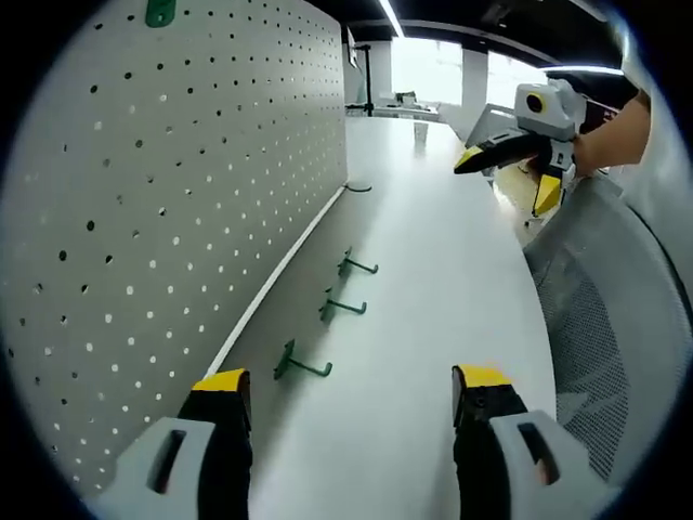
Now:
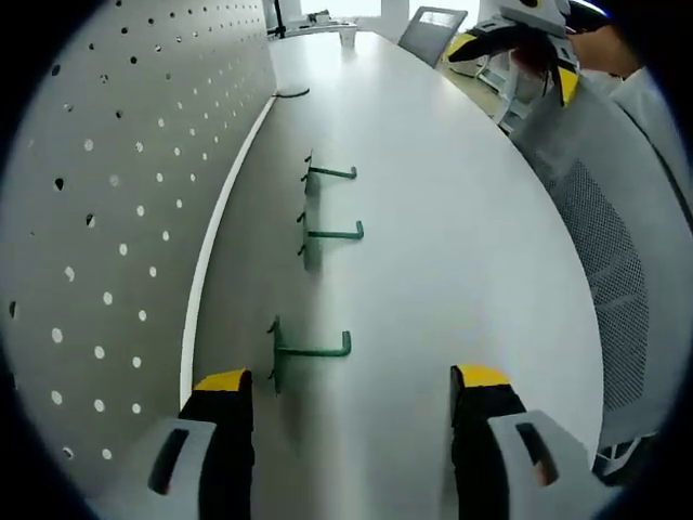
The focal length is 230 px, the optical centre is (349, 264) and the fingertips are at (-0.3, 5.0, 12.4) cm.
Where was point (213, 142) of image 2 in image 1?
[274, 214]
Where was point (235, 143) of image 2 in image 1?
[295, 225]
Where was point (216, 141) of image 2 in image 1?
[276, 214]
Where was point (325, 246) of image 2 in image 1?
[337, 312]
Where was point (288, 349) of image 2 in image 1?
[294, 359]
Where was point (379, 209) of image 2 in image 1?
[388, 297]
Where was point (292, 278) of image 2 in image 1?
[310, 323]
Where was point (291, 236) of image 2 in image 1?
[319, 299]
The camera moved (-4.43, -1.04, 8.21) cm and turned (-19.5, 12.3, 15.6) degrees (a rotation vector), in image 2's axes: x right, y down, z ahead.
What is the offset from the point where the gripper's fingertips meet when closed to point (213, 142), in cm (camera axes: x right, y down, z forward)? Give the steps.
Match in image 1: (274, 214)
Lens distortion: too large to triangulate
Depth ≈ 15.1 cm
Right of the camera ≈ -11.7 cm
Down from the camera ≈ -10.5 cm
From the fingertips = (right, down, depth) − fingertips = (-11.7, -10.5, 15.1) − (-0.3, 5.0, 12.4) = (-11.4, -15.5, 2.7) cm
Would closing now pinch that exact spot? no
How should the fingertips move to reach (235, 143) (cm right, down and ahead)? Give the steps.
Match in image 1: (295, 225)
Lens distortion: too large to triangulate
Depth ≈ 19.1 cm
Right of the camera ≈ -11.8 cm
Down from the camera ≈ -12.5 cm
From the fingertips = (right, down, depth) − fingertips = (-11.8, -12.5, 19.1) − (-0.3, 5.0, 12.4) = (-11.5, -17.5, 6.7) cm
Would closing now pinch that exact spot? no
